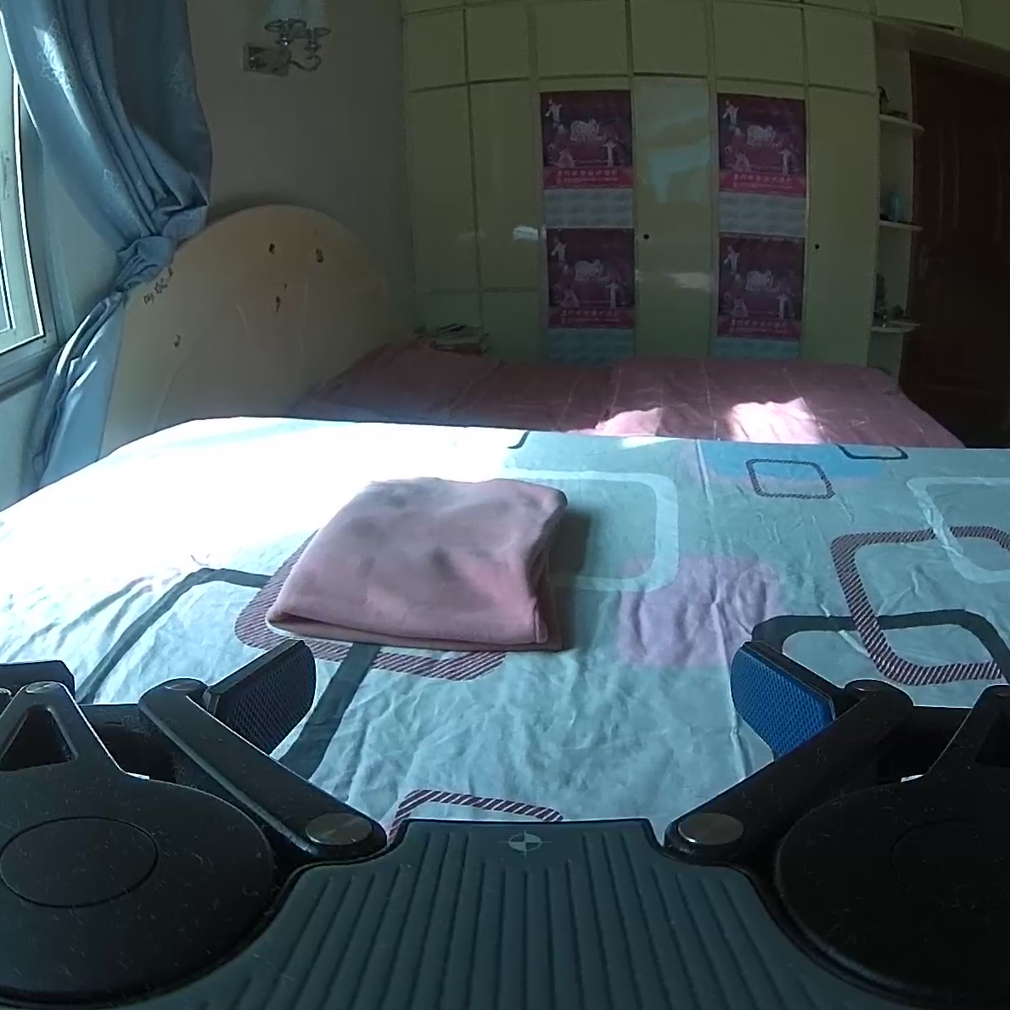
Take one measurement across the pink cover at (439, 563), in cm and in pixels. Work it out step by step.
Real span ≈ 22.1 cm
Endpoints: (298, 559), (546, 567)
Span in pixels = √((546 − 298)² + (567 − 559)²) = 248 px
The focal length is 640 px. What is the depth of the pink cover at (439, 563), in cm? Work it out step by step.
Depth = focal length × real span ÷ span in pixels = 640 × 22.1 ÷ 248 = 57.0 cm
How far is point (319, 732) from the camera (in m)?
0.415
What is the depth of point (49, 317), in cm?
100.5
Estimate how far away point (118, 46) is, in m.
0.846
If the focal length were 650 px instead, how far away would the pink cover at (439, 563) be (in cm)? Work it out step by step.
Depth = focal length × real span ÷ span in pixels = 650 × 22.1 ÷ 248 = 57.9 cm
